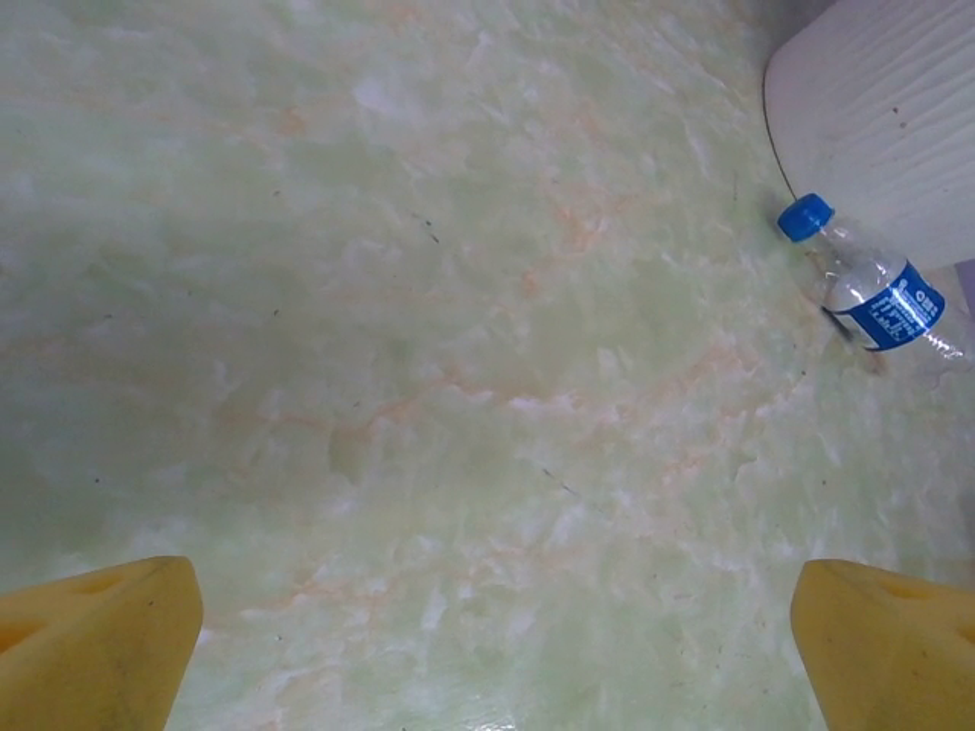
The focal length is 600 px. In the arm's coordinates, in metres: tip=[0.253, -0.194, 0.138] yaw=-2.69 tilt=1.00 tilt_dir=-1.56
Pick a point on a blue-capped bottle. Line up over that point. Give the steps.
Blue-capped bottle: at (872, 290)
Where the gripper would land: (285, 564)
Gap right in the image ~ 0.344 m
Gap up in the image ~ 0.177 m
Image right, in the arm's axes = (cos(yaw), sin(yaw)) = (cos(-2.69), sin(-2.69)) = (-0.900, -0.436)
Image up, in the arm's axes = (-sin(yaw), cos(yaw)) = (0.436, -0.900)
Move = gap right * image right + gap up * image up = 0.344 * (-0.900, -0.436) + 0.177 * (0.436, -0.900) = (-0.232, -0.309) m
Target = tip + move = (0.253, -0.194) + (-0.232, -0.309) = (0.021, -0.503) m
Length of the move = sqrt((-0.232)**2 + (-0.309)**2) = 0.386 m
Already lined up (within 0.02 m)? 0.386 >= 0.02, so no
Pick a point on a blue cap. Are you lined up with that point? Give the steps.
Blue cap: at (803, 220)
Where the gripper would land: (285, 564)
Gap right in the image ~ 0.301 m
Gap up in the image ~ 0.223 m
Image right, in the arm's axes = (cos(yaw), sin(yaw)) = (cos(-2.69), sin(-2.69)) = (-0.900, -0.436)
Image up, in the arm's axes = (-sin(yaw), cos(yaw)) = (0.436, -0.900)
Move = gap right * image right + gap up * image up = 0.301 * (-0.900, -0.436) + 0.223 * (0.436, -0.900) = (-0.174, -0.332) m
Target = tip + move = (0.253, -0.194) + (-0.174, -0.332) = (0.079, -0.526) m
Length of the move = sqrt((-0.174)**2 + (-0.332)**2) = 0.375 m
Lined up (within 0.02 m)? 0.375 >= 0.02, so no
